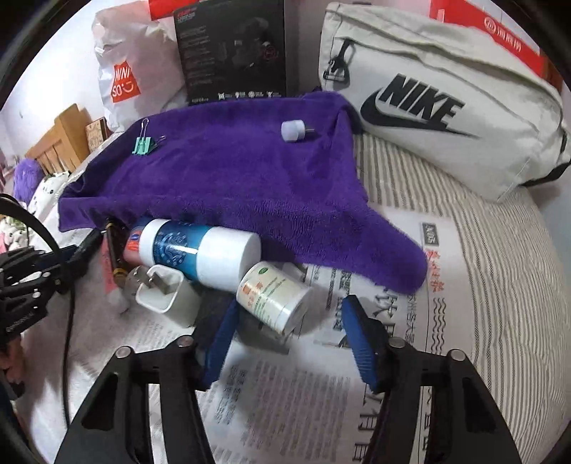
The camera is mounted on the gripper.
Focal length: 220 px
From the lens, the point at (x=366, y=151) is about 22 centimetres away.
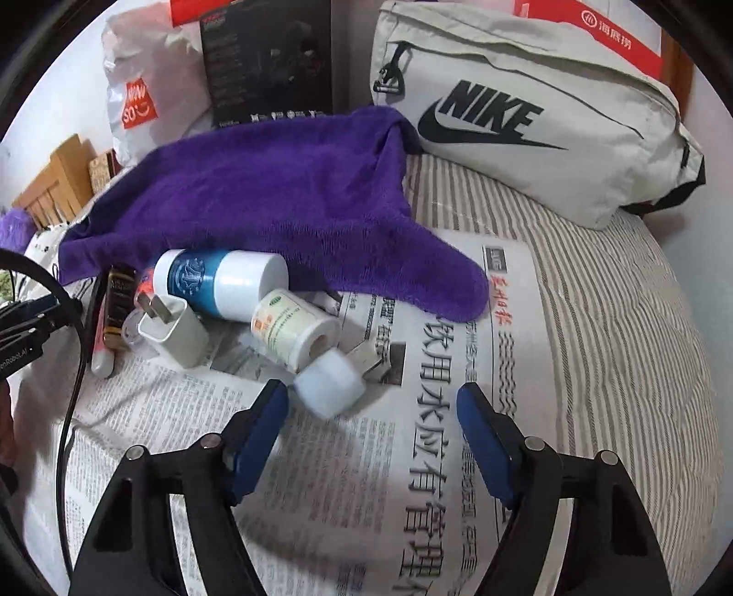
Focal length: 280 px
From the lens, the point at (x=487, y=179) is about 24 centimetres away.
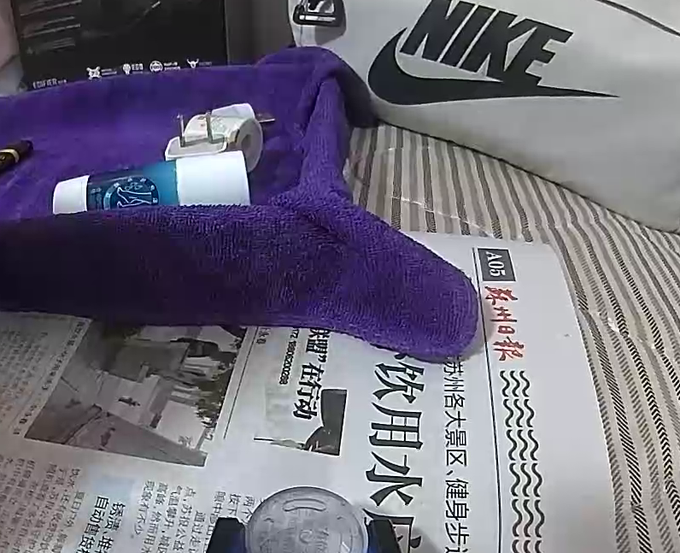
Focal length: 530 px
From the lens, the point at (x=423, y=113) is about 31 centimetres away.
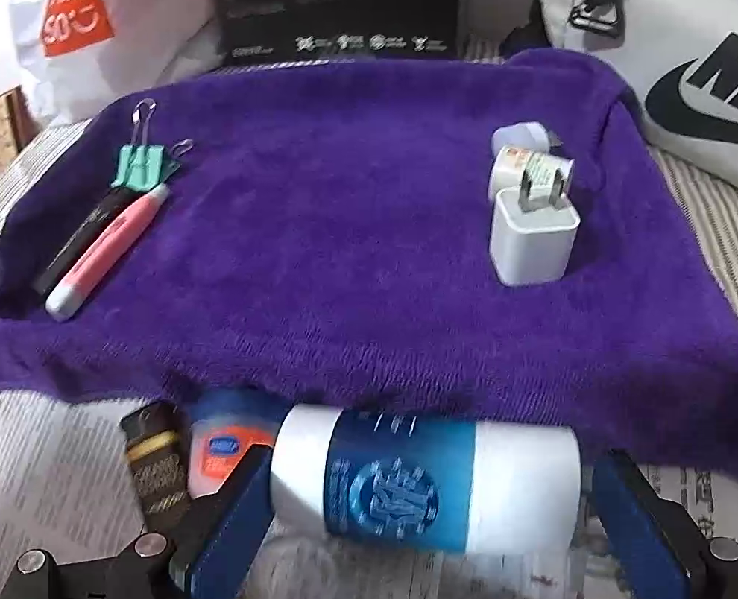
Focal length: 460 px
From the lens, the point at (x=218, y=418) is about 13 centimetres away.
